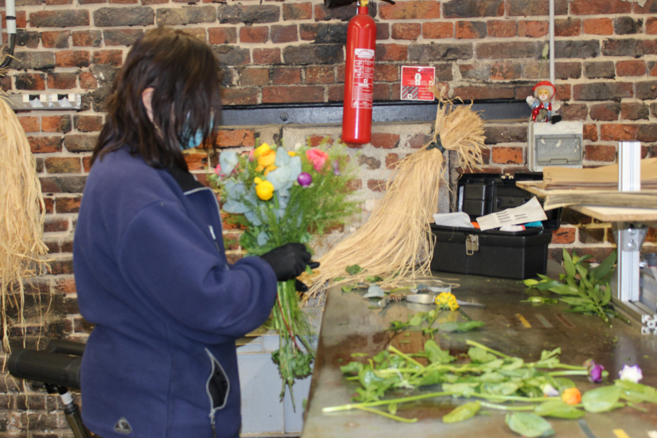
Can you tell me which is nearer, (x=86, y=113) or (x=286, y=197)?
(x=286, y=197)

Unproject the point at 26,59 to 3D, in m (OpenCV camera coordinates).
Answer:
(-1.37, -0.73, 2.36)

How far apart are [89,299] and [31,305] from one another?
1.61m

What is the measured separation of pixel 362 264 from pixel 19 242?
1.54 m

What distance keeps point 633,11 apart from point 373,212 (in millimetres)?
1461

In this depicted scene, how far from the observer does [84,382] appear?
120cm

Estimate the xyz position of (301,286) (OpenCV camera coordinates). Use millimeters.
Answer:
(-75, 190, 1462)

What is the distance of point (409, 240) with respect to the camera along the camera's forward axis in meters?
2.08

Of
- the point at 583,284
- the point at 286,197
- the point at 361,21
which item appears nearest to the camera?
the point at 286,197

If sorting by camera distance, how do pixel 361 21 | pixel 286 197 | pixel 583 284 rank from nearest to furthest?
pixel 286 197 < pixel 583 284 < pixel 361 21

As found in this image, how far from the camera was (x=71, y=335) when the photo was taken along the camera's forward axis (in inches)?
97.4

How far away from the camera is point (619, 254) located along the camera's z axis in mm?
1539

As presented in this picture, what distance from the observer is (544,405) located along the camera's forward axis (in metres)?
0.97

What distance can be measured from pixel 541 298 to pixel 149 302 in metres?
1.22

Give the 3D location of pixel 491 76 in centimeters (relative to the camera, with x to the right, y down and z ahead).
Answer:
(74, -65, 234)

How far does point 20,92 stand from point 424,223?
192 centimetres

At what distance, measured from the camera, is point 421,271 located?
2.06m

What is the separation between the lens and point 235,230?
2.43 meters

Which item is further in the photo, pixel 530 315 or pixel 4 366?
pixel 4 366

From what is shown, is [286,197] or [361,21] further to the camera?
[361,21]

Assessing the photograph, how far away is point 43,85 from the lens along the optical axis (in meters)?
2.38

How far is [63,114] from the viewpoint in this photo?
94.2 inches

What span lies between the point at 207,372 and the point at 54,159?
5.65 feet
